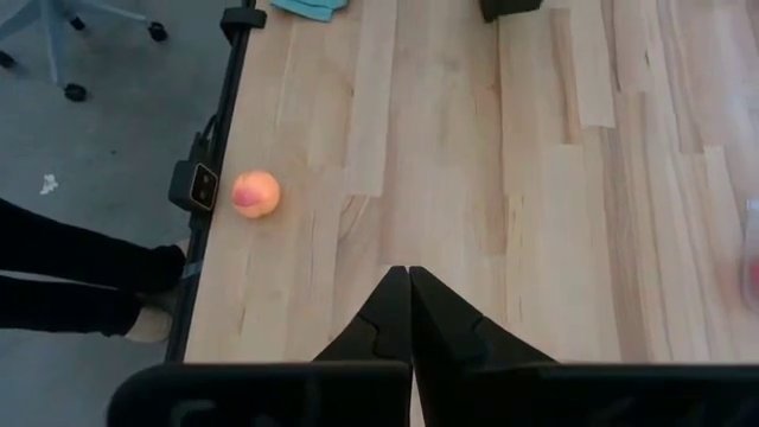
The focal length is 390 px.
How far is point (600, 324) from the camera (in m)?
0.397
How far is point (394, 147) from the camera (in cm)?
46.3
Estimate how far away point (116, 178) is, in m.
1.380
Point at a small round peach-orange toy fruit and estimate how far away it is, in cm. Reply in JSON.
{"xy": [256, 185], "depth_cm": 40.9}
